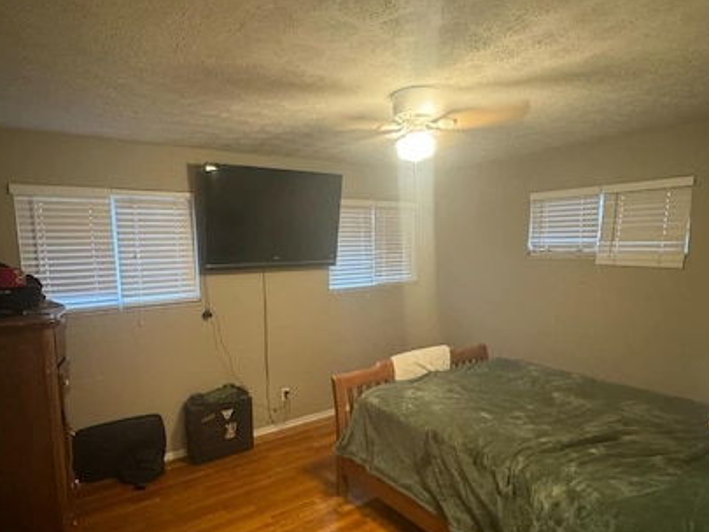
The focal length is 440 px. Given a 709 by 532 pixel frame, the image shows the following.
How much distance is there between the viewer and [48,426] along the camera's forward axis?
5.84 feet

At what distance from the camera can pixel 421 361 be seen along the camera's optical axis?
3200 mm

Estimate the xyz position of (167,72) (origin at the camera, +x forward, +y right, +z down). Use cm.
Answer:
(188, -82, -83)

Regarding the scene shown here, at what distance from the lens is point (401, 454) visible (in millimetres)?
2358

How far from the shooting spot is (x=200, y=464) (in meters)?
3.07

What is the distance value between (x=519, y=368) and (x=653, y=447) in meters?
1.32

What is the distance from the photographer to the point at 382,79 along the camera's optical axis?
207 cm

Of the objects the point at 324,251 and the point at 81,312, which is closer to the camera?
the point at 81,312

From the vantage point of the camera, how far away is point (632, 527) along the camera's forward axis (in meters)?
1.56

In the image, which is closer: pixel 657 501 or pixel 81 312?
pixel 657 501

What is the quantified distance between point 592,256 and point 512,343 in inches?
40.6

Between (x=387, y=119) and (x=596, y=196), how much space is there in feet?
5.92

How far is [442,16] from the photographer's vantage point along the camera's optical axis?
5.06 ft

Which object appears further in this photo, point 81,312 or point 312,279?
point 312,279

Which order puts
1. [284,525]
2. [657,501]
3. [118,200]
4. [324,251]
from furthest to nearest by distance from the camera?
[324,251] → [118,200] → [284,525] → [657,501]

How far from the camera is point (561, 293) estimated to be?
3701 mm

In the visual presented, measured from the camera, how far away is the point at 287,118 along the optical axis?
2608mm

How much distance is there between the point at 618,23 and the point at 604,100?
958 mm

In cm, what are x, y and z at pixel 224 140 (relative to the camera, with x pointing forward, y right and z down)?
(309, -94, -87)

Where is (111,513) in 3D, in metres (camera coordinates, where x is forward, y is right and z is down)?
(2.43, -1.51, 1.53)

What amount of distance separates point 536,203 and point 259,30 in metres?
2.93

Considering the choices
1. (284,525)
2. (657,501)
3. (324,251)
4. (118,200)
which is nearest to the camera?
(657,501)

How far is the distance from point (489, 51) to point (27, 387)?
238 cm
